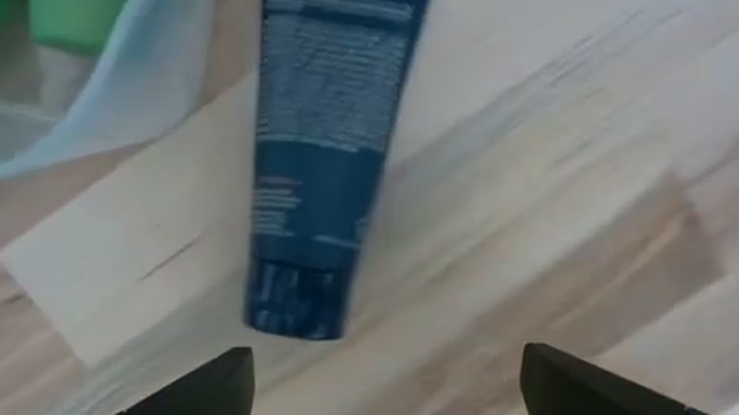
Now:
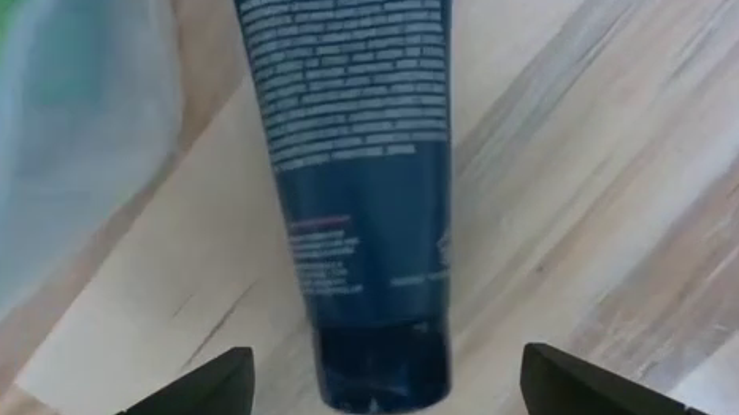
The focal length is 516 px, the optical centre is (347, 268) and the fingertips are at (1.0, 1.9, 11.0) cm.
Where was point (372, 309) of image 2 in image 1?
[296, 254]
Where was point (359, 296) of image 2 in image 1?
[289, 242]
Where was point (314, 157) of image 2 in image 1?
[287, 136]
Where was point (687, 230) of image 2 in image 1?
[548, 281]
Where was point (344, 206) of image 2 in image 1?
[299, 175]
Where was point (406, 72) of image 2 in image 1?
[362, 97]
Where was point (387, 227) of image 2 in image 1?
[324, 198]
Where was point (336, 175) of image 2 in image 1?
[299, 152]
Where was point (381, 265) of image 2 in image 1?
[312, 223]
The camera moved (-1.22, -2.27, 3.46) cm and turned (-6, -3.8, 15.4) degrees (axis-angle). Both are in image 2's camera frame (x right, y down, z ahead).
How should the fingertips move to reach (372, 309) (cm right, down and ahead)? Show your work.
Match in image 1: (296, 254)
Lens distortion: small
With the camera's turn undone = (296, 254) rotated by (6, 3.8, -15.4) degrees = (321, 210)
Disparity in y = 210 − 309 = -99 px
Pixels from centre = 210 − 268 = -58 px
Depth = (focal length × move down − pixels from centre × move ahead) ÷ disparity = (516 × (-2.27) − (-58) × 3.46) ÷ (-99) = (-1171.32 − (-200.68)) ÷ (-99) = -970.64 ÷ (-99) = 9.8 cm
Right of the camera = (x − centre x) × depth ÷ focal length = (372 − 347) × 9.8 ÷ 516 = 0.5 cm
Down from the camera = (y − centre y) × depth ÷ focal length = (309 − 268) × 9.8 ÷ 516 = 0.8 cm
From the fingertips = (right, down, depth) − fingertips = (0.5, 0.8, 9.8) − (1.0, 1.9, 11.0) = (-0.5, -1.1, -1.2) cm
Between the fingers? maybe
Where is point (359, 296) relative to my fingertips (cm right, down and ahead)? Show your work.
Match in image 1: (289, 242)
Lens distortion: small
With the camera's turn undone = (289, 242) rotated by (6, 3.8, -15.4) degrees = (311, 200)
Disparity in y = 200 − 296 = -96 px
Pixels from centre = 200 − 268 = -68 px
Depth = (focal length × move down − pixels from centre × move ahead) ÷ disparity = (516 × (-2.27) − (-68) × 3.46) ÷ (-96) = (-1171.32 − (-235.28)) ÷ (-96) = -936.04 ÷ (-96) = 9.8 cm
Right of the camera = (x − centre x) × depth ÷ focal length = (359 − 347) × 9.8 ÷ 516 = 0.2 cm
Down from the camera = (y − centre y) × depth ÷ focal length = (296 − 268) × 9.8 ÷ 516 = 0.5 cm
From the fingertips = (right, down, depth) − fingertips = (0.2, 0.5, 9.8) − (1.0, 1.9, 11.0) = (-0.8, -1.4, -1.2) cm
Between the fingers? maybe
